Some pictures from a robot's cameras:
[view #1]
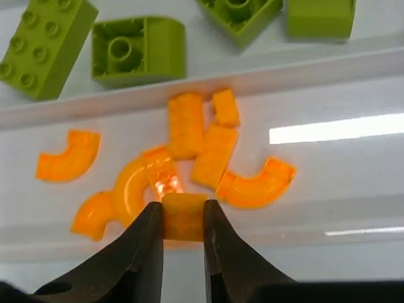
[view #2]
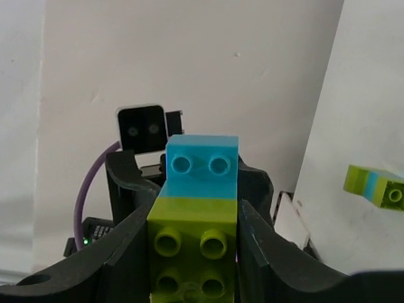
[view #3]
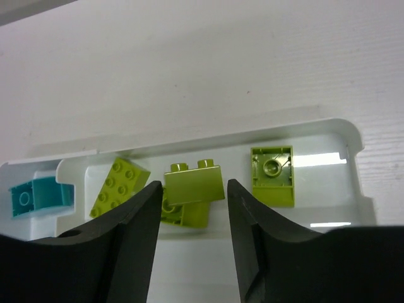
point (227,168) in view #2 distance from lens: 151 mm
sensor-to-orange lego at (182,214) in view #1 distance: 142 mm
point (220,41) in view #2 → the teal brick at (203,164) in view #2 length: 603 mm
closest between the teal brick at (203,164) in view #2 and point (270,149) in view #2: the teal brick at (203,164) in view #2
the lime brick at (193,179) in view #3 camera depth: 157 mm
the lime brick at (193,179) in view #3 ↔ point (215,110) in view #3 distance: 101 mm
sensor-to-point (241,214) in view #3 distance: 95 mm
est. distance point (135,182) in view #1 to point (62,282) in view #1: 138 mm
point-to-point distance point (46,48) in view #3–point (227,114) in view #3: 269 mm
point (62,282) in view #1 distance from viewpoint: 77 mm
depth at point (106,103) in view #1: 216 mm
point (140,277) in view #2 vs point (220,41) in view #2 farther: point (220,41) in view #2
